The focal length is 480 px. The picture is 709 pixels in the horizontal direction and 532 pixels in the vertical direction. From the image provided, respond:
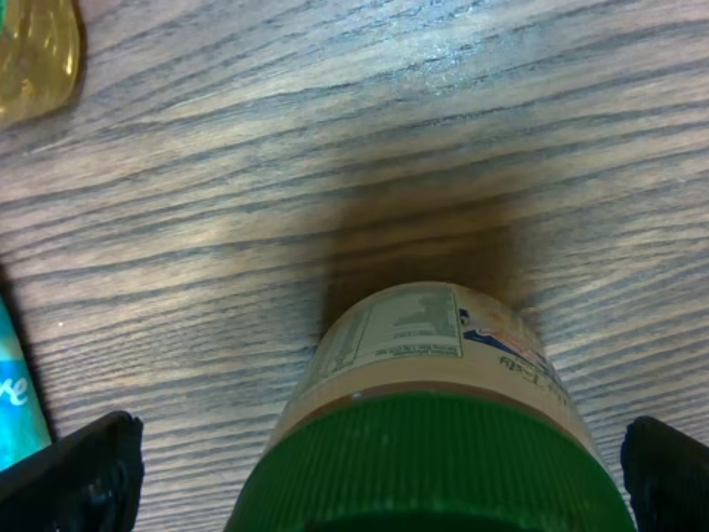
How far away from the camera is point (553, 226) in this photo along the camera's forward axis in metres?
0.121

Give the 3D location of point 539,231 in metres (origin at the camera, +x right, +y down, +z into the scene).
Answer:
(0.049, -0.009, 0.122)

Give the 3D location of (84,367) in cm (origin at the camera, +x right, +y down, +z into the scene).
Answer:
(-8.1, 3.1, 15.2)

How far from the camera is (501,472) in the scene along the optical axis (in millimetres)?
61

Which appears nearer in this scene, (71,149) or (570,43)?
(570,43)

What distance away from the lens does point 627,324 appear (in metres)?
0.125

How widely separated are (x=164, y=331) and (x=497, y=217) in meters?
0.100

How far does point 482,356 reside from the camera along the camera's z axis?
3.35 inches

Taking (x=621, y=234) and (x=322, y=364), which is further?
(x=621, y=234)

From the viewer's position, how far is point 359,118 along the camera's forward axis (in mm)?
122

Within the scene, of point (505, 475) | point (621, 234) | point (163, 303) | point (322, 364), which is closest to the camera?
point (505, 475)

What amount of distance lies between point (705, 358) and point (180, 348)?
0.149 m

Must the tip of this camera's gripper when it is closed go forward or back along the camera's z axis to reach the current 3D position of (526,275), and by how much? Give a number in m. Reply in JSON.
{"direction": "forward", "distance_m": 0.031}

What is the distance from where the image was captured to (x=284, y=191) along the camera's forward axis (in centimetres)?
12.9

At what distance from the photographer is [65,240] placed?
0.466 ft

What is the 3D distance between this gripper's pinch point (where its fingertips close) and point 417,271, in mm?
49

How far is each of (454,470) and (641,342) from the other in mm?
93

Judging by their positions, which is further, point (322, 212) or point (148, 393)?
point (148, 393)

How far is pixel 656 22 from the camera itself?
4.17 inches

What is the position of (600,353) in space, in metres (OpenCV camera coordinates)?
(0.069, 0.025, 0.128)

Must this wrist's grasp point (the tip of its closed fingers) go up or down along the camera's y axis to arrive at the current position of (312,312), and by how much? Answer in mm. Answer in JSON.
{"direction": "up", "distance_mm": 21}

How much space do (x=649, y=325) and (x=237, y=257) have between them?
0.376 feet

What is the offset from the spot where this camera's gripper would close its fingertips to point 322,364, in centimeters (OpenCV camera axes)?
(-1.4, -1.5, 0.3)

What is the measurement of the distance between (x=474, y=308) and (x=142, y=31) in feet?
0.353

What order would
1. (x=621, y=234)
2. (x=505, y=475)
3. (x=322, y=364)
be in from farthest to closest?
(x=621, y=234), (x=322, y=364), (x=505, y=475)

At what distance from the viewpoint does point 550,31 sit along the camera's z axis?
110mm

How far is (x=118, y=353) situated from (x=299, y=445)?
0.099 m
